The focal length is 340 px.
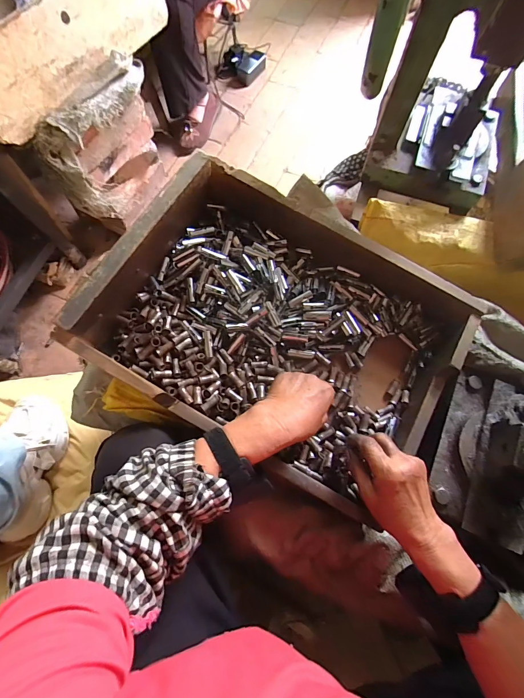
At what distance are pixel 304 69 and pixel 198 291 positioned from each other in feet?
4.375

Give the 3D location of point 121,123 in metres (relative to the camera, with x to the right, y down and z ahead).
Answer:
(-0.329, -0.531, 0.790)

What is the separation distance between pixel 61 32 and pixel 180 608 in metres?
0.962

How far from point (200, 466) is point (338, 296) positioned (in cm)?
30.9

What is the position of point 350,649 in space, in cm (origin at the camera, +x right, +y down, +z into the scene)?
(18.6, 63.4, 70.7)

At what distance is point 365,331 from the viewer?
504 mm

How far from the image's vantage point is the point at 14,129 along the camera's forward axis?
25.34 inches

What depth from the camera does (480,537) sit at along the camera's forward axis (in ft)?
1.353

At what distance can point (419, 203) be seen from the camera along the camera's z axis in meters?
0.631

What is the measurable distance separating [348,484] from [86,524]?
12.23 inches

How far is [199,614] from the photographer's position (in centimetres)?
39.6

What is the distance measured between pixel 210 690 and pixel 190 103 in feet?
4.451

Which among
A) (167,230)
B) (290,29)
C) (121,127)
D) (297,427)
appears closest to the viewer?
(297,427)

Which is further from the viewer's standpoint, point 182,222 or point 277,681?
point 182,222

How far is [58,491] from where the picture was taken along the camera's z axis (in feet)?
2.088

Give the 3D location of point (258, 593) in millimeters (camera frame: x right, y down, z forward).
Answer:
(-7, 529, 725)

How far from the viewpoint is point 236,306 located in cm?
47.2

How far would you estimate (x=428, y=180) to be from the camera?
614 mm

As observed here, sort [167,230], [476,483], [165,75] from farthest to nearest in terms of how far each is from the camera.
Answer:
[165,75] > [167,230] > [476,483]

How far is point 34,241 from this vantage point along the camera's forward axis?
3.125 feet

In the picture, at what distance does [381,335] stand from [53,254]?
0.892m

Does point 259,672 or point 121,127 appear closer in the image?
point 259,672

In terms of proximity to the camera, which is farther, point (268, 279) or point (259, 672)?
point (268, 279)
